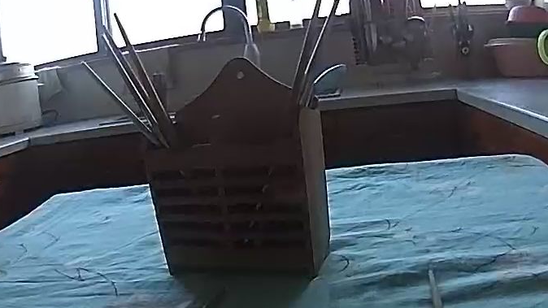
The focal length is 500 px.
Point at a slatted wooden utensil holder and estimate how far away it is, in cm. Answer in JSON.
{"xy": [241, 201], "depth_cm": 41.2}
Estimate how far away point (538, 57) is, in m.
1.599
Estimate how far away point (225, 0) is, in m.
2.112
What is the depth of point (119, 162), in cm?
154.7
